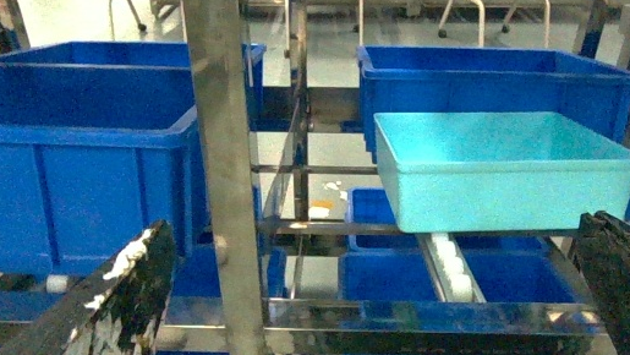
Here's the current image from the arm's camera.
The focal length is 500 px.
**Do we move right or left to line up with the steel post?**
Left.

